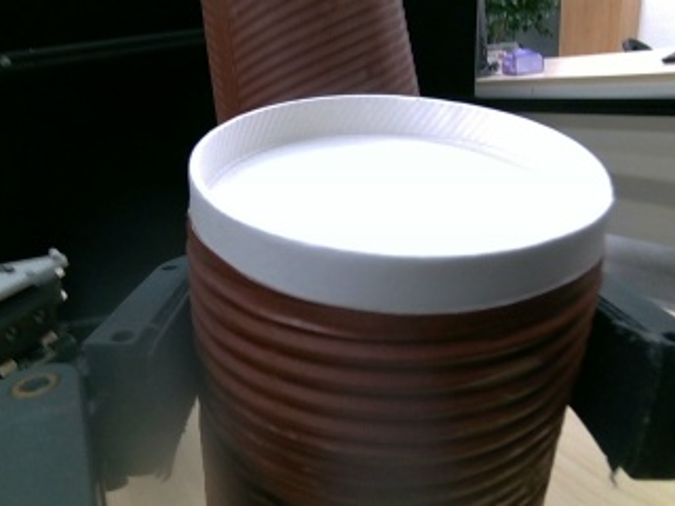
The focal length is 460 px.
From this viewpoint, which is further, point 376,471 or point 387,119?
point 387,119

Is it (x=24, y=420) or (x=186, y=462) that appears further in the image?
(x=186, y=462)

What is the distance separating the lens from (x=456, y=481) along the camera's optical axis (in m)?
0.065

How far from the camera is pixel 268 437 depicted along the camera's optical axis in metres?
0.065

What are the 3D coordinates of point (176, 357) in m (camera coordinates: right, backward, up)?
(-0.027, -0.075, -0.017)

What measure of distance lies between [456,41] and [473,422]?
132.0cm

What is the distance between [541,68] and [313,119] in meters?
1.738

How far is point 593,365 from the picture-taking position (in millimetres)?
80

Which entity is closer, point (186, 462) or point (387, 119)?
point (387, 119)

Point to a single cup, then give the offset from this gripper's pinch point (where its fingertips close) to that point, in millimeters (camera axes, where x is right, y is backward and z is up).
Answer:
(395,317), offset (0, 56, -2)

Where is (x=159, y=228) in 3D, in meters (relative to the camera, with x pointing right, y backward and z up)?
(-0.513, -1.310, 0.070)

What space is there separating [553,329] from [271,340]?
0.126 ft

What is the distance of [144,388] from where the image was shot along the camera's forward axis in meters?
0.067

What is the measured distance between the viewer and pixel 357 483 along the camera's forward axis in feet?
0.210

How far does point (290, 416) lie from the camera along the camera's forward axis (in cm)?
6.2

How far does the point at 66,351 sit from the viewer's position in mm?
272

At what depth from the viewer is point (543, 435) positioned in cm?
7.1

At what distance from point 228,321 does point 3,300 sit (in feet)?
0.845
